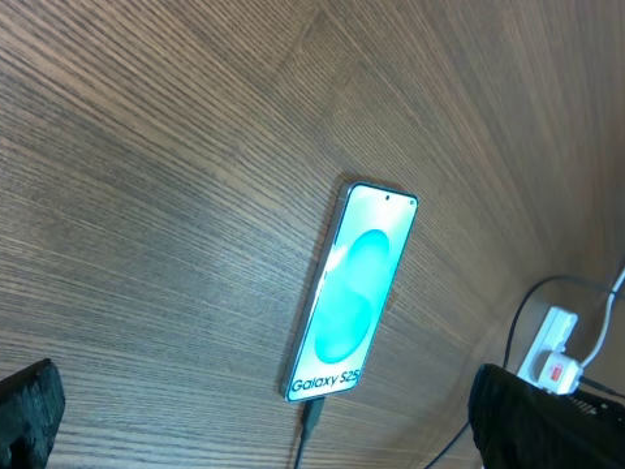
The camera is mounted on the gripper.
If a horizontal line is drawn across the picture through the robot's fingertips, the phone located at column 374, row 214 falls above it.
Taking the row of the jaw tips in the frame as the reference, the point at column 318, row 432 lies below it.
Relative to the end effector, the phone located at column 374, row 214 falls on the right.
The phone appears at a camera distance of 257 mm.
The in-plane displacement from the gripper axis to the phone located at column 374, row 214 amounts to 62 mm to the right and 29 mm down.
